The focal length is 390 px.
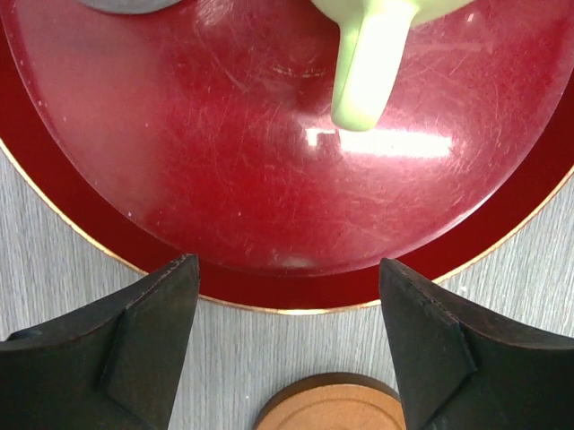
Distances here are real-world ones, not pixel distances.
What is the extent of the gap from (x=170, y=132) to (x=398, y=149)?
11.7cm

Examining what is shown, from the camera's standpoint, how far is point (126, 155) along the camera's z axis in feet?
0.649

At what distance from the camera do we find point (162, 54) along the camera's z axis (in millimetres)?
188

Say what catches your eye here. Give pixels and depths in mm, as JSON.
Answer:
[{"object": "bare coaster", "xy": [331, 411], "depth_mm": 233}]

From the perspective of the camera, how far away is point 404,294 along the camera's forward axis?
11.3cm

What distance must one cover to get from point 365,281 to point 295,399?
85 mm

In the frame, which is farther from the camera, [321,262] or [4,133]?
[321,262]

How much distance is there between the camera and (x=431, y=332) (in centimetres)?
9.2

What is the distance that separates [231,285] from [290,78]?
109 mm

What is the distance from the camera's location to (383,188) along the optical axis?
0.206 metres

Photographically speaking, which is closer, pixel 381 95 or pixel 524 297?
pixel 381 95

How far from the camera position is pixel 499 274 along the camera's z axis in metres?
0.224

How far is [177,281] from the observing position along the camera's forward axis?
0.401 feet

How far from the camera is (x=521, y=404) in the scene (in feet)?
0.189

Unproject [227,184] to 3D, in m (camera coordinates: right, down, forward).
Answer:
(-0.031, -0.016, 0.203)

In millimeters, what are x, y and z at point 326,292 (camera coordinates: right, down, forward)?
(21, 41, 204)

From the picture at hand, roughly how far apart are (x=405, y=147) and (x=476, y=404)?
0.151m

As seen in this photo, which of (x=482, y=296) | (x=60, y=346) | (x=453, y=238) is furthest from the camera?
(x=482, y=296)
